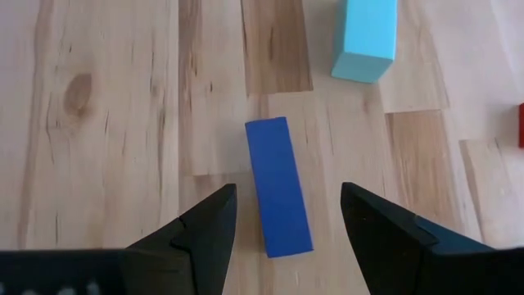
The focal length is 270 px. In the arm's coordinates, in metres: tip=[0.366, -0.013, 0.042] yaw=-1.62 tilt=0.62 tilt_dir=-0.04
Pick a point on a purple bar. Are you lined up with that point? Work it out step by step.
Purple bar: at (278, 188)
Where the gripper would land, going straight down: (287, 200)
Error right in the image ≈ -0.004 m
Error up in the image ≈ 0.007 m
Image right, in the arm's axes = (cos(yaw), sin(yaw)) = (cos(-1.62), sin(-1.62)) = (-0.049, -0.999)
Image up, in the arm's axes = (-sin(yaw), cos(yaw)) = (0.999, -0.049)
Move = error right · image right + error up · image up = -0.004 · (-0.049, -0.999) + 0.007 · (0.999, -0.049) = (0.007, 0.004) m
Goal = tip + move = (0.366, -0.013) + (0.007, 0.004) = (0.373, -0.009) m
Length of the move = √(0.007² + 0.004²) = 0.008 m
Lined up (within 0.02 m)? 0.008 < 0.02, so yes
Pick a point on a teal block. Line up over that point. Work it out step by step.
Teal block: at (366, 37)
Where the gripper would land, going straight down: (287, 200)
Error right in the image ≈ 0.046 m
Error up in the image ≈ 0.088 m
Image right, in the arm's axes = (cos(yaw), sin(yaw)) = (cos(-1.62), sin(-1.62)) = (-0.049, -0.999)
Image up, in the arm's axes = (-sin(yaw), cos(yaw)) = (0.999, -0.049)
Move = error right · image right + error up · image up = 0.046 · (-0.049, -0.999) + 0.088 · (0.999, -0.049) = (0.086, -0.050) m
Goal = tip + move = (0.366, -0.013) + (0.086, -0.050) = (0.452, -0.063) m
Length of the move = √(0.086² + (-0.050)²) = 0.099 m
Lined up already (within 0.02 m)? 0.099 ≥ 0.02, so no
